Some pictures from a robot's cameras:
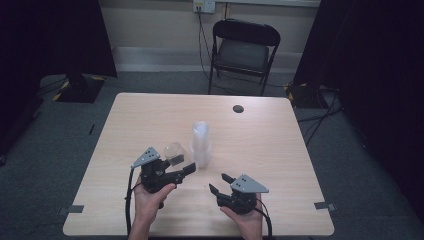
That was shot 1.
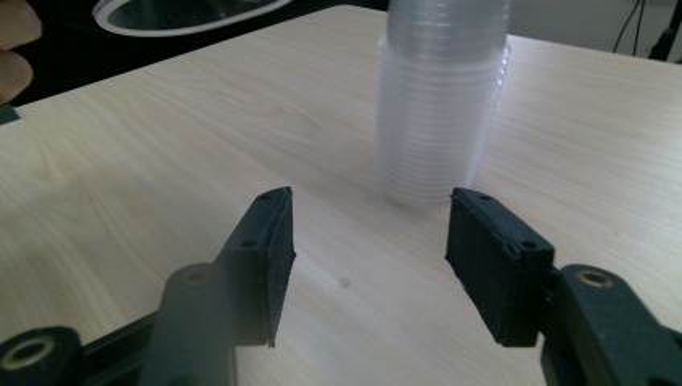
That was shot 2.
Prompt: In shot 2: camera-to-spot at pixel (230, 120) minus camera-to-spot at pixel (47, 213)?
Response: approximately 8.8 cm

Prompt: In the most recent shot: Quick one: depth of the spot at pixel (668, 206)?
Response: approximately 22.0 cm

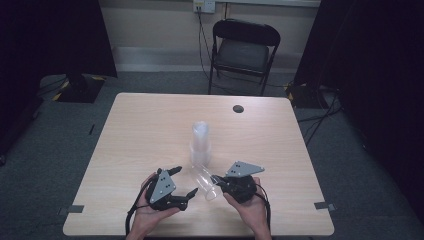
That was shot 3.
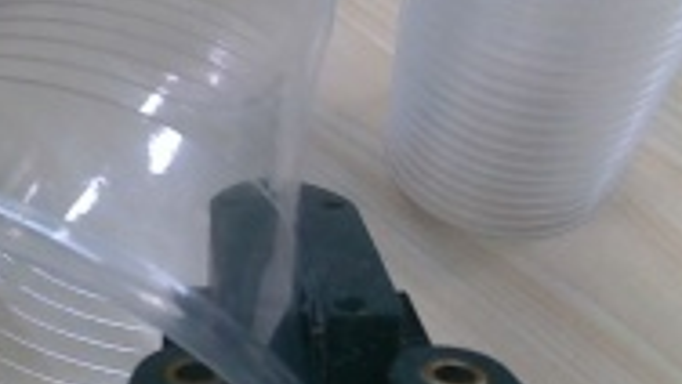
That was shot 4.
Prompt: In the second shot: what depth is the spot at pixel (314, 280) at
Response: approximately 18.9 cm

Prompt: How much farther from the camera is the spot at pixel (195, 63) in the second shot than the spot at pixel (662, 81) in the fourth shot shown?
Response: 23.2 cm

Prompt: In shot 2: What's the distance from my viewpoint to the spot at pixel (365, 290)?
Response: approximately 18.3 cm

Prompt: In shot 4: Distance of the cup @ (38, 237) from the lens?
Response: approximately 6.7 cm

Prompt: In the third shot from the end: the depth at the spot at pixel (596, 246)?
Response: approximately 19.8 cm

